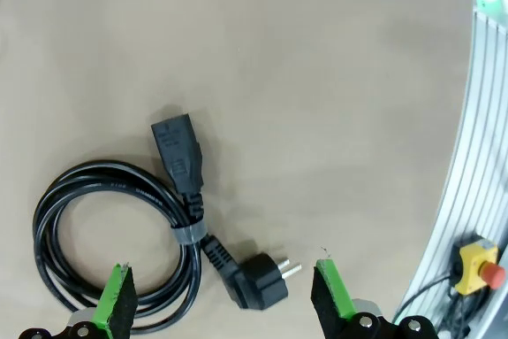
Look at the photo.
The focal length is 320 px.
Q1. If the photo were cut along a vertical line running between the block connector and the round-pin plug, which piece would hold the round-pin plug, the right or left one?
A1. right

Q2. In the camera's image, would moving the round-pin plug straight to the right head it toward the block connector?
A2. no

